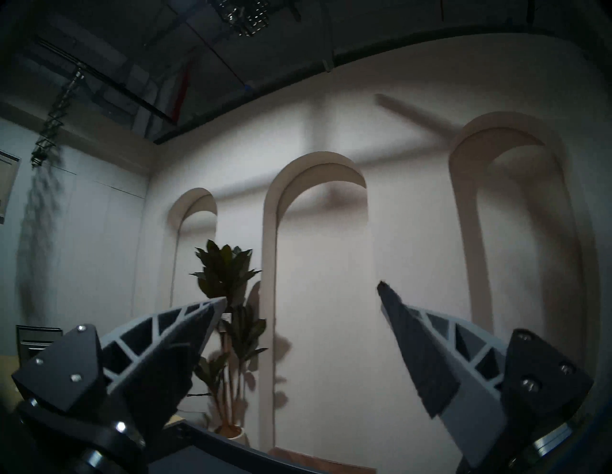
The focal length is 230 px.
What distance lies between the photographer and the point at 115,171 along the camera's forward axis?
7.396 ft

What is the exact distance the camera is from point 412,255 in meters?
1.267

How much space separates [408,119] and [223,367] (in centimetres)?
204.9

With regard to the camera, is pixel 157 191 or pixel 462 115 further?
pixel 157 191

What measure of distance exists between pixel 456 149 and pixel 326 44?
1419mm

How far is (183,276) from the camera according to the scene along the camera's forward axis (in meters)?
2.311

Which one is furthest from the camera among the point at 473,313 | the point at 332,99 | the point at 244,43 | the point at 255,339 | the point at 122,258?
the point at 244,43

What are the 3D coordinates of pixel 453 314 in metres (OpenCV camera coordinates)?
(0.769, 0.390, 1.113)

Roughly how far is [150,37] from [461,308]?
4.849 meters

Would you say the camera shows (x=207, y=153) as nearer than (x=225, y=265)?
No

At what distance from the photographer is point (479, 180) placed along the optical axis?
1.350m

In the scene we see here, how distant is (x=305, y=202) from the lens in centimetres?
187.8

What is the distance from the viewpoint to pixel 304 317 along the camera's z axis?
1.671 m

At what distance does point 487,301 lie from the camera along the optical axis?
1199mm

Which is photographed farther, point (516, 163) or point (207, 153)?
point (207, 153)

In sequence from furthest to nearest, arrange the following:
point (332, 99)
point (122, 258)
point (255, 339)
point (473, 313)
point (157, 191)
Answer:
point (157, 191) → point (122, 258) → point (332, 99) → point (255, 339) → point (473, 313)

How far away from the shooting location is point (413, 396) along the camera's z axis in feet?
3.620

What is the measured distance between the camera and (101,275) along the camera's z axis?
80.48 inches

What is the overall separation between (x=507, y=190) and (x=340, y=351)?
4.867 ft

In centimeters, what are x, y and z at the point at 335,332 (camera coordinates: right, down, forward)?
(21.7, 63.8, 155.0)

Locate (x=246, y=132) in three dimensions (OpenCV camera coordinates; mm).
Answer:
(-528, -988, 2106)

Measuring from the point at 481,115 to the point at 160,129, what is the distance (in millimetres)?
4151

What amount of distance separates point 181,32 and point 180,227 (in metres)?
3.006
